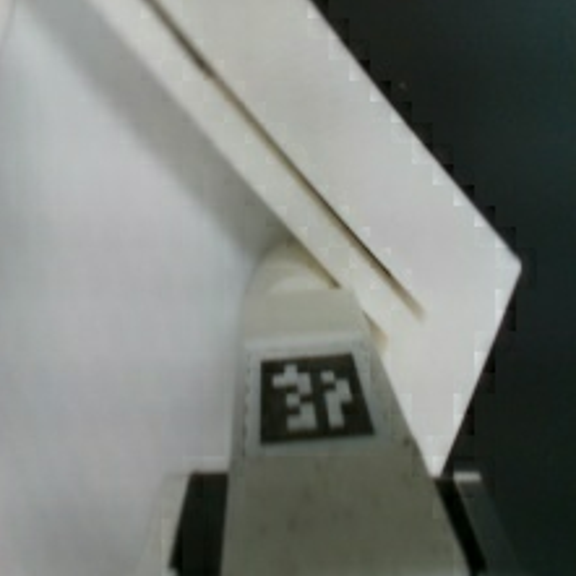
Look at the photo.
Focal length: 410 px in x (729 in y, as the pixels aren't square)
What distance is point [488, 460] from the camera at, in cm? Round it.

Approximately 16 centimeters.

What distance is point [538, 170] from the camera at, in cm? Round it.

Approximately 14 centimeters.

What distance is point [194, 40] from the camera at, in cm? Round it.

Approximately 10 centimeters.

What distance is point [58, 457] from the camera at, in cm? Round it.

Approximately 14 centimeters.

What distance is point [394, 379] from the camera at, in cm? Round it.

Approximately 12 centimeters.

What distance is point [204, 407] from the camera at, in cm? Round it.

Approximately 14 centimeters.

